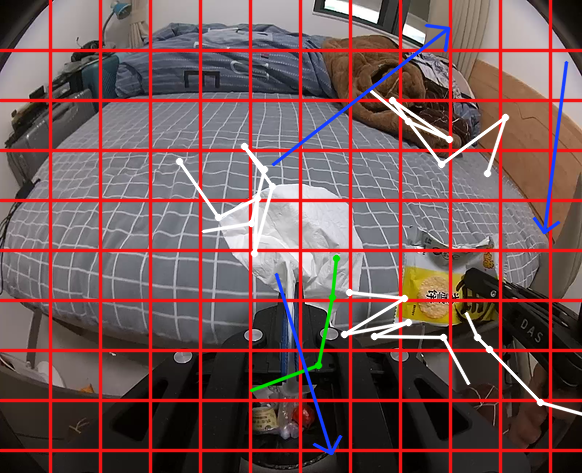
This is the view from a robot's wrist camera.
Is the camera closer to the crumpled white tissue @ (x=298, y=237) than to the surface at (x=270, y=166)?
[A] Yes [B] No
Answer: A
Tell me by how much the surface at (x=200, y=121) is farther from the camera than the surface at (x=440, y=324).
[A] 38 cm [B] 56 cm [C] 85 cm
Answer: A
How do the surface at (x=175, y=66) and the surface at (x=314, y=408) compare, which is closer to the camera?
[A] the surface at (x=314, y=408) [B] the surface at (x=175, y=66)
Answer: A
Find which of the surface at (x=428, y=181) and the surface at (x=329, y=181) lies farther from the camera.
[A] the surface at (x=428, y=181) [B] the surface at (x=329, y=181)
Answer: A
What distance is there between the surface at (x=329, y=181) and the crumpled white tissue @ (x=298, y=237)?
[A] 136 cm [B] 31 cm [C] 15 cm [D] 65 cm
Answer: B
